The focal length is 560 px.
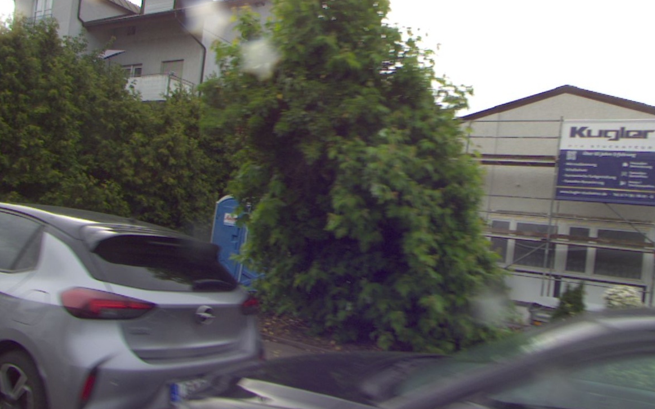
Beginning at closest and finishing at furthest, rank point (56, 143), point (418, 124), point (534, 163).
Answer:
point (418, 124) < point (56, 143) < point (534, 163)

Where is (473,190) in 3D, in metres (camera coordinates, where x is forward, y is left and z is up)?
(6.61, -1.76, 0.17)

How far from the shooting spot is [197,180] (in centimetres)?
1550

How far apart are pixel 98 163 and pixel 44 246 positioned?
35.1ft

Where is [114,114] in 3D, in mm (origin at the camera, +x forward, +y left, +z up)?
(13883, 5064, 2053)

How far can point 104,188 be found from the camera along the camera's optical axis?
13.5 m

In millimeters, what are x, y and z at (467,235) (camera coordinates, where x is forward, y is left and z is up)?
(6623, -1697, -359)

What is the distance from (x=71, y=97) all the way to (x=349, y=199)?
378 inches

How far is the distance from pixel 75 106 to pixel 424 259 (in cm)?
1061

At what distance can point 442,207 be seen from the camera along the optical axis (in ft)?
22.6

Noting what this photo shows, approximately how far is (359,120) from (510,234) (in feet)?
35.8

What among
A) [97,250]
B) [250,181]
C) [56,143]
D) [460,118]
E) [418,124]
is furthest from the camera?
[56,143]

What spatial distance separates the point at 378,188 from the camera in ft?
18.4

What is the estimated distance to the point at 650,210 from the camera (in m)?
13.7

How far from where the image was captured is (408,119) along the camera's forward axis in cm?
649

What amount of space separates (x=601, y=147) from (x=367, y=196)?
9807 mm

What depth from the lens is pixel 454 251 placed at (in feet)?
21.2

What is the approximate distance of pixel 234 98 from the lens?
6891 millimetres

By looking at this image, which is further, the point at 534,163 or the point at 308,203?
the point at 534,163

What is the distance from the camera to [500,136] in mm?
16164

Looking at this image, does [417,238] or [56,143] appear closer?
[417,238]

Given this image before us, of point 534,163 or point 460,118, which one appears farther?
point 534,163

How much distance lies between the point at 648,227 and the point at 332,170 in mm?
10937
